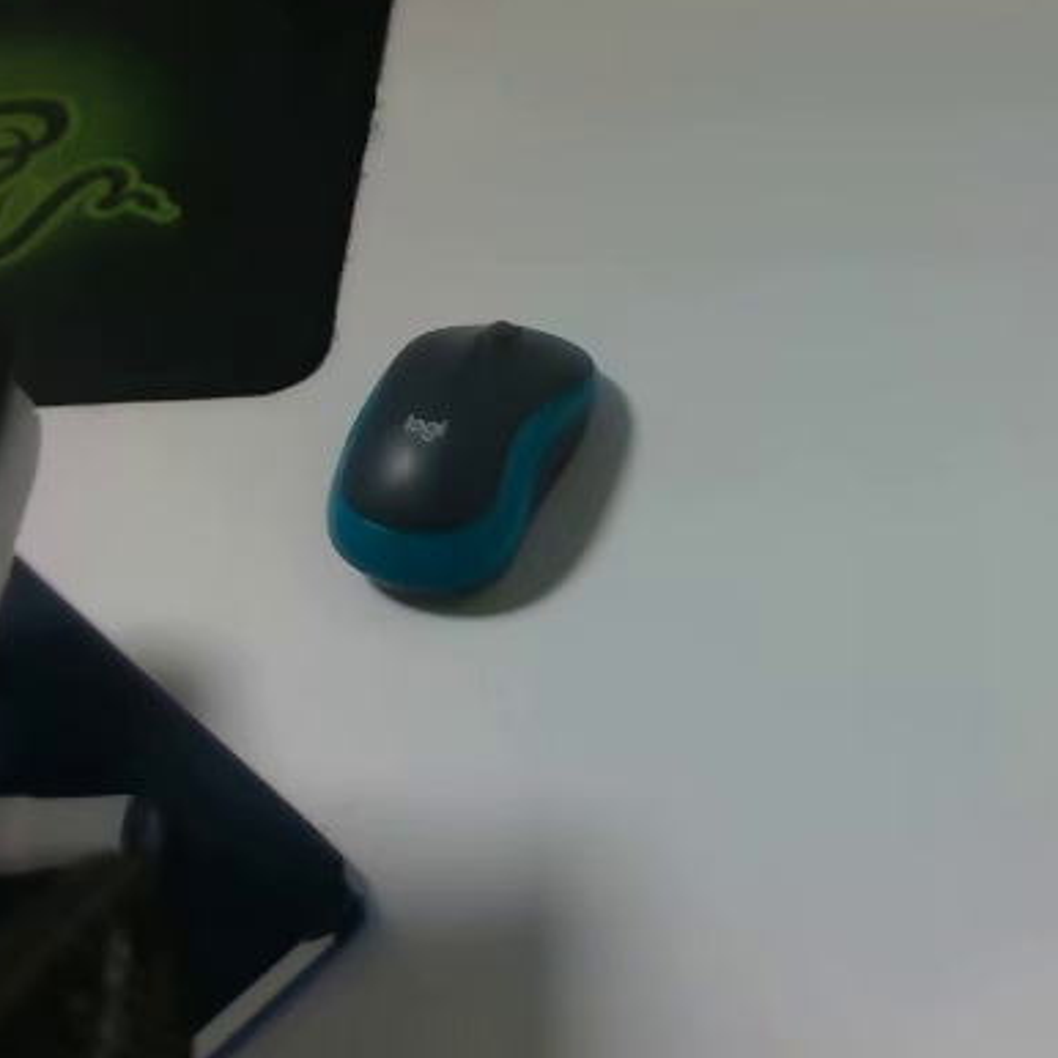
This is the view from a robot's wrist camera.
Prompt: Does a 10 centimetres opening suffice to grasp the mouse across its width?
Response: yes

